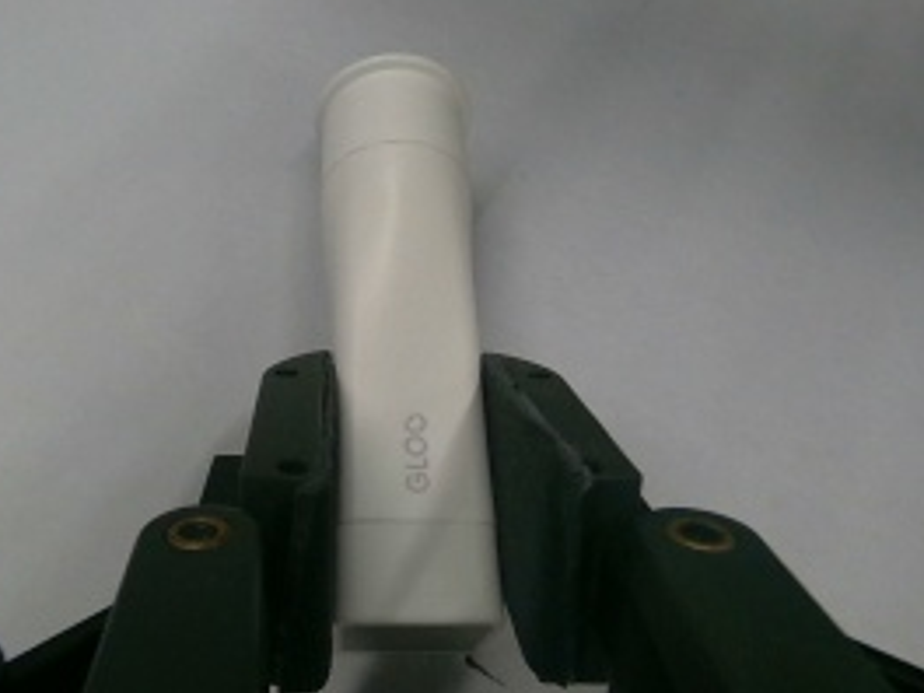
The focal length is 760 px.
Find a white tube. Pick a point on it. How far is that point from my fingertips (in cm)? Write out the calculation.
Where the fingertips would meet: at (421, 426), depth ≈ 11.2 cm
White tube: at (418, 551), depth ≈ 8.8 cm
Forward = object depth − fingertip depth = 8.8 − 11.2 = -2.4 cm
Right of the fingertips ≈ -0.2 cm
Down from the fingertips ≈ 1.4 cm
Total distance = √(forward² + right² + down²) = √((-2.4)² + (-0.2)² + 1.4²) = 2.8 cm
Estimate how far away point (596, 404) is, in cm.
12.4
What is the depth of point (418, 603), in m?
0.09
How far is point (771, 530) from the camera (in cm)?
11.5
